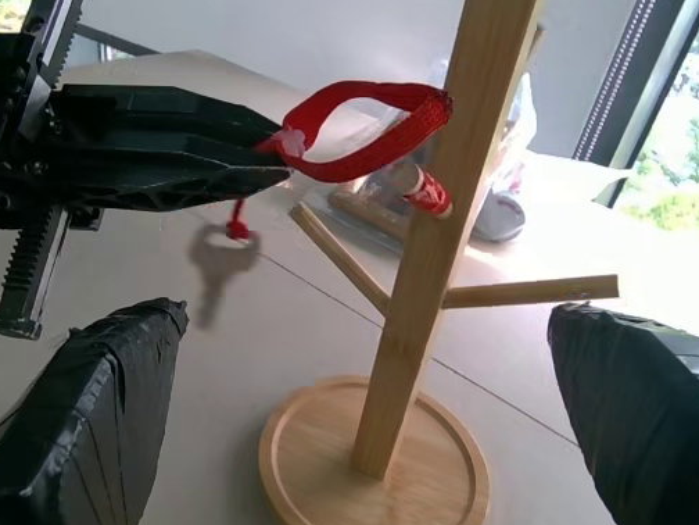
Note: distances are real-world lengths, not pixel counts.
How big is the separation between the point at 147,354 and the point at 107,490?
0.02 meters

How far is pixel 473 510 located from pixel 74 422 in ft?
0.79

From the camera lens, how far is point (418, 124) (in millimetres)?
138

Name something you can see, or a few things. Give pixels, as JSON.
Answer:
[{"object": "red keychain", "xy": [364, 129]}]

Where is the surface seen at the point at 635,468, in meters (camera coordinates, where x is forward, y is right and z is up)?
(0.079, 0.040, -0.029)

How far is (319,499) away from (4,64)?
0.21 meters

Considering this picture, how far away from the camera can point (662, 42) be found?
2.550ft

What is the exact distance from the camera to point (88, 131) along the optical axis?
6.28 inches

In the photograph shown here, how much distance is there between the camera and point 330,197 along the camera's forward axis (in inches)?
21.59

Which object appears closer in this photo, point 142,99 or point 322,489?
point 142,99

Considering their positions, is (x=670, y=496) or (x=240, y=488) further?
(x=240, y=488)

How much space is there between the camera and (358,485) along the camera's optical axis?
263 millimetres

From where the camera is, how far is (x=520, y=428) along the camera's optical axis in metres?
0.33

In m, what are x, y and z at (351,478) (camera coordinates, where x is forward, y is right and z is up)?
(0.265, 0.001, -0.105)

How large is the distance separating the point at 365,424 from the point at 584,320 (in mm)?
185

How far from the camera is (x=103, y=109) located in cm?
15.9

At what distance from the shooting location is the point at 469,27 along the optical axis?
16.4 centimetres

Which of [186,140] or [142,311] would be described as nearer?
[142,311]
